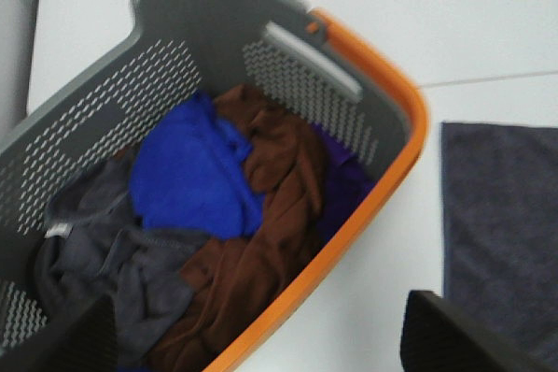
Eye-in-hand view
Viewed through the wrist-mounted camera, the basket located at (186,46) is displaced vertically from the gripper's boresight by 0.056 m up.
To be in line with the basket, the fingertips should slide 0.066 m left.
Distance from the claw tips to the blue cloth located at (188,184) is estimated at 0.350 m.
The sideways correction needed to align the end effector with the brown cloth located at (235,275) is 0.016 m left.
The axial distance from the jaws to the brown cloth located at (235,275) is 0.259 m.
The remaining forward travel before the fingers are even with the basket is 0.385 m.
